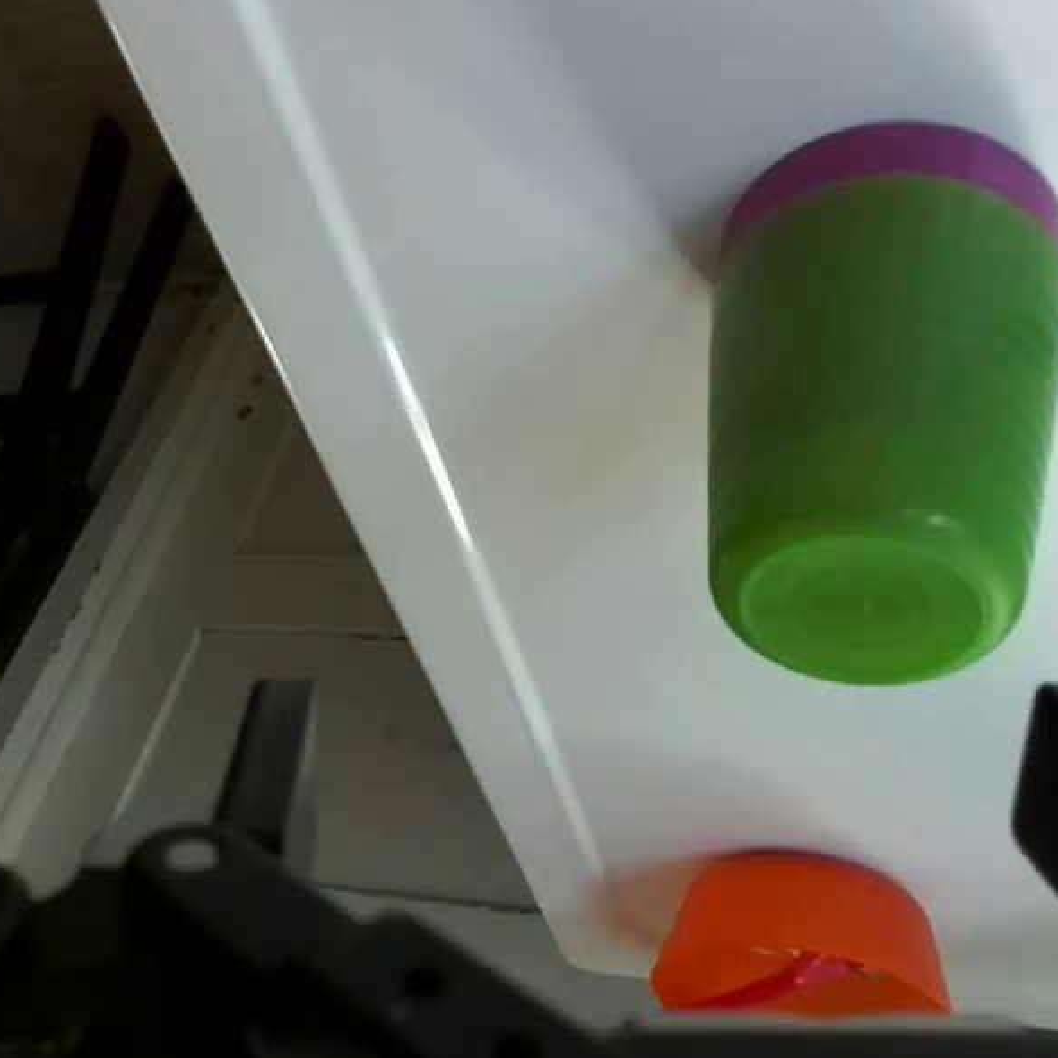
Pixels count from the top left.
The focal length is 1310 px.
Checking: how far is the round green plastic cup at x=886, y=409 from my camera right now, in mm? 234
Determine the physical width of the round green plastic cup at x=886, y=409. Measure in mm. 65
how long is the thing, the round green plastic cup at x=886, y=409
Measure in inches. 4.6
